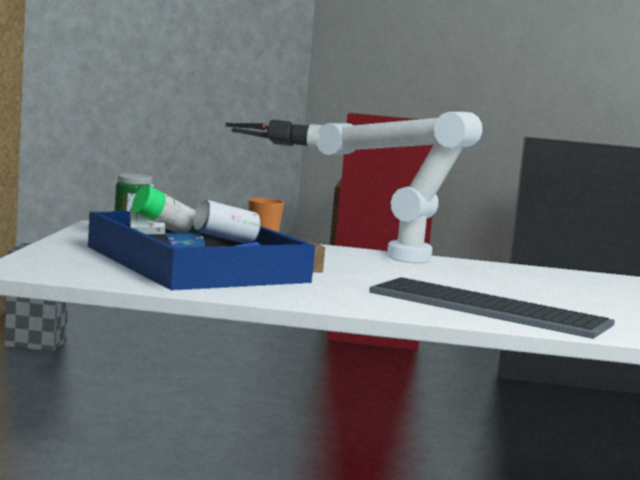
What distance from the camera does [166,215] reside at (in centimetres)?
215.3

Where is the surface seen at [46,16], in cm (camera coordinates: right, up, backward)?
(-124.8, 102.0, -493.4)

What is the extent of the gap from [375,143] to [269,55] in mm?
3324

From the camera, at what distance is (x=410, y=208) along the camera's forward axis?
7.773ft

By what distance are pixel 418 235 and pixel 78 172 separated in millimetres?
3117

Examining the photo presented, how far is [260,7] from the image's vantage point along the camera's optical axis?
562.2 centimetres

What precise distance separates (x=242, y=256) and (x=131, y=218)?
0.31 meters

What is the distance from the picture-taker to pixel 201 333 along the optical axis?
4328 millimetres

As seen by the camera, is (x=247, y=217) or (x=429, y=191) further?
(x=429, y=191)

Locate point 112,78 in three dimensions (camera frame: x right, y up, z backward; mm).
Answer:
(-996, 776, -5190)

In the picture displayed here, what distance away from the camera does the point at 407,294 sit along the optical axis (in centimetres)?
200.6

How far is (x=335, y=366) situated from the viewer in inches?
158.86

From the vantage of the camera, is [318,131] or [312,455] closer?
[318,131]

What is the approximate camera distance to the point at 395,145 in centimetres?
246.3

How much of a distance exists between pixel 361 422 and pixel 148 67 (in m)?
2.53

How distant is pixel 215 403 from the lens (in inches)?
137.93

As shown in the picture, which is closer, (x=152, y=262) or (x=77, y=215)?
(x=152, y=262)

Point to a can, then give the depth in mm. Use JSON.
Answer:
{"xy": [227, 222], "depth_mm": 2137}
